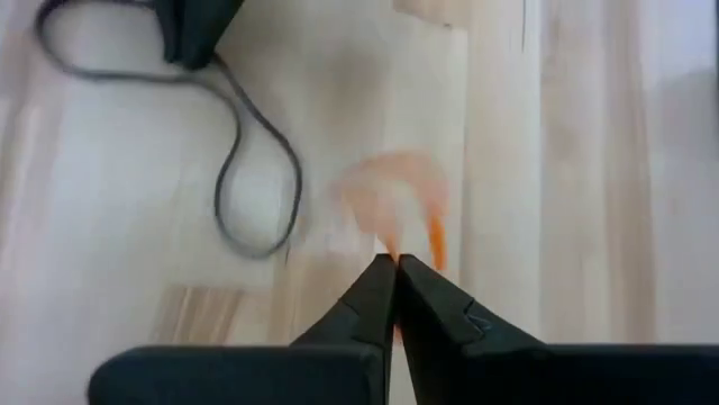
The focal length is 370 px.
The surface at <688, 37> or the surface at <399, 132>, which one's closer?

The surface at <399, 132>

The surface at <642, 365> or the surface at <98, 145>, which one's closer?

The surface at <642, 365>

The surface at <444, 18> or the surface at <288, 124>, which one's closer?

The surface at <288, 124>

distance from camera to the surface at <473, 242>? No need to be exact.

18 centimetres

How much distance lies between the surface at <642, 365> and the surface at <288, 124>, point to point? No need to be exact.

15 centimetres

Give an estimate of the distance between the surface at <399, 132> and the surface at <444, 18>. No need to be exact.

7 centimetres

